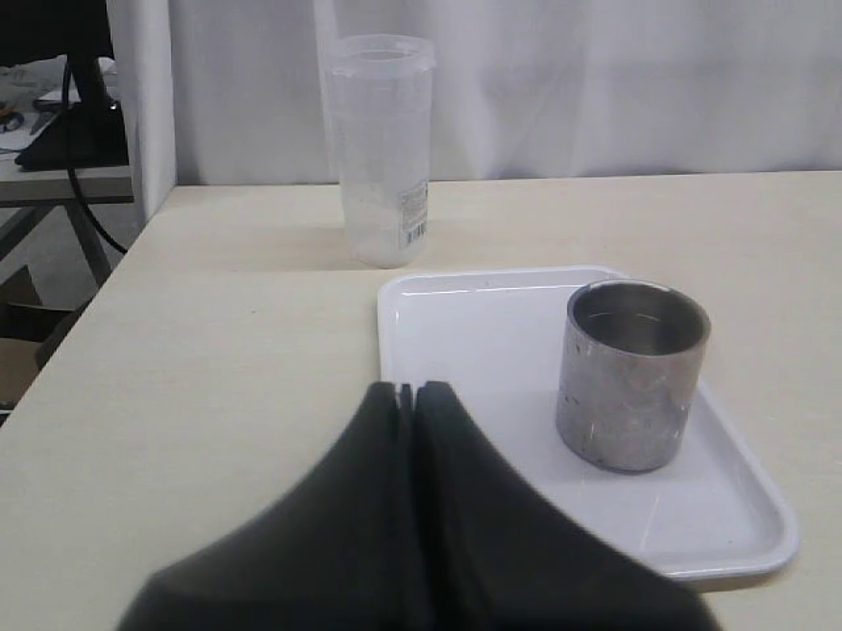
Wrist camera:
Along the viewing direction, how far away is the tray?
18.0 inches
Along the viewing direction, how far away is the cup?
12.6 inches
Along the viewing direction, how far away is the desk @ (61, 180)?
28.2 inches
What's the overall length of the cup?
4.1 inches
